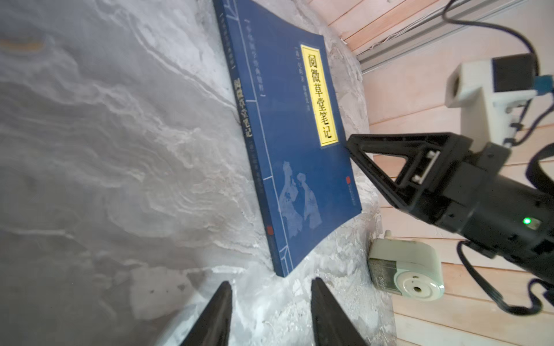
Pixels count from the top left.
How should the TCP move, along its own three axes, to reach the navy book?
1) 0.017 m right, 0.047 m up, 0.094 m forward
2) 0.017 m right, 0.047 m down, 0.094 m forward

1)

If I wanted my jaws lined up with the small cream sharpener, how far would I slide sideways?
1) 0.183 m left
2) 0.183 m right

2)

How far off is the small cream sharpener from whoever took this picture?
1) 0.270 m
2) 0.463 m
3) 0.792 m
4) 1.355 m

1)

